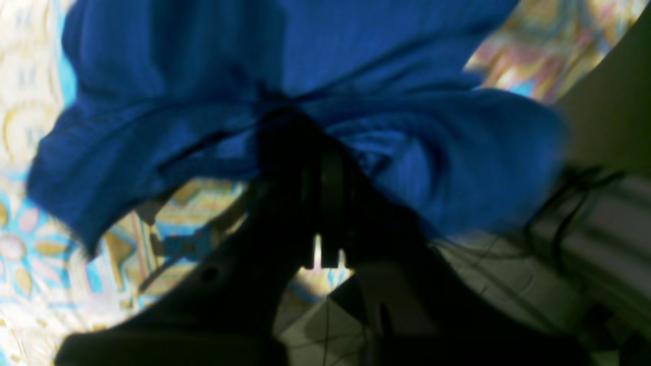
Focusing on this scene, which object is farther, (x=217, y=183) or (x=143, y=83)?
(x=217, y=183)

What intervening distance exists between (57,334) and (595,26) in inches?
14.51

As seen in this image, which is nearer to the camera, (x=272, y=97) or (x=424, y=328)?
(x=424, y=328)

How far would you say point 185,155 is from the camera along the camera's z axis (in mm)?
123

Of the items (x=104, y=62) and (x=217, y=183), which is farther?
(x=217, y=183)

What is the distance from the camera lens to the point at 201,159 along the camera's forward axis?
0.12 meters

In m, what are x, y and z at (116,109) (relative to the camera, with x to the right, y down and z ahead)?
(-0.092, -0.033, 0.118)

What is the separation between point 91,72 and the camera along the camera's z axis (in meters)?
0.11

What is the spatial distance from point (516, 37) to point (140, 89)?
0.20 metres

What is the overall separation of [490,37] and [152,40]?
0.17m

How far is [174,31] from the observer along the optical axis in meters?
0.11

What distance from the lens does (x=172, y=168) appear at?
0.409ft

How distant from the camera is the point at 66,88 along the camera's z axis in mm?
122

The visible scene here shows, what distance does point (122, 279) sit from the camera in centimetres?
15.7

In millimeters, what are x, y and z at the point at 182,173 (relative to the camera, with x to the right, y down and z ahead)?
(-69, -6, 128)

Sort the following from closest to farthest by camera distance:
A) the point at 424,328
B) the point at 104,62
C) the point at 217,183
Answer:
the point at 424,328 → the point at 104,62 → the point at 217,183

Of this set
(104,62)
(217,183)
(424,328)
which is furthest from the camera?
(217,183)

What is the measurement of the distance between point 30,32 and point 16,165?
62mm

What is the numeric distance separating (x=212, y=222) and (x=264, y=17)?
0.11 metres

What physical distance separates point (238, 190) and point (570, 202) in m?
0.20

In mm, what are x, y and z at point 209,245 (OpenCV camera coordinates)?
(-70, 34, 159)

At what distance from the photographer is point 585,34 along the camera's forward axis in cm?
16.2

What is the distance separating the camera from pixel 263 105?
0.402 ft
